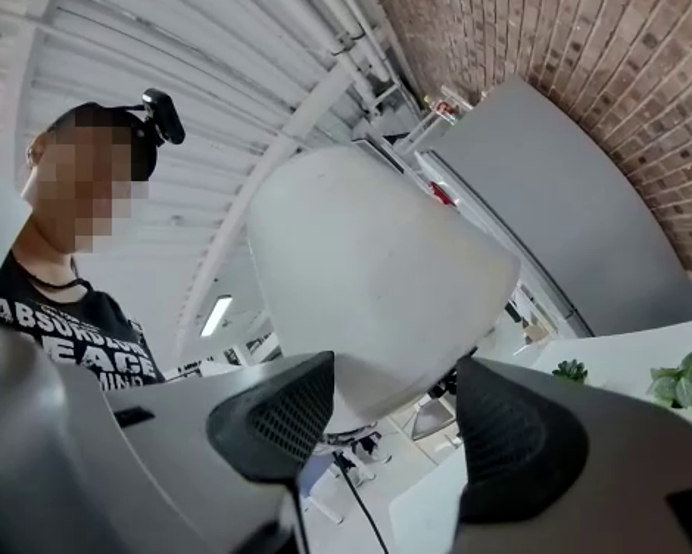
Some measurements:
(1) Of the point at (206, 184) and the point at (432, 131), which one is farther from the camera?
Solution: The point at (206, 184)
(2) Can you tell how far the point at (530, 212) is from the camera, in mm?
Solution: 582 mm
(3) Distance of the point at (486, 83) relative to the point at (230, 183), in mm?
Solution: 2365 mm
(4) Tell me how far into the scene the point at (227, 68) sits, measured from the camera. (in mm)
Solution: 1125 mm
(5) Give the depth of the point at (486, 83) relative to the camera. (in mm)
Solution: 785 mm
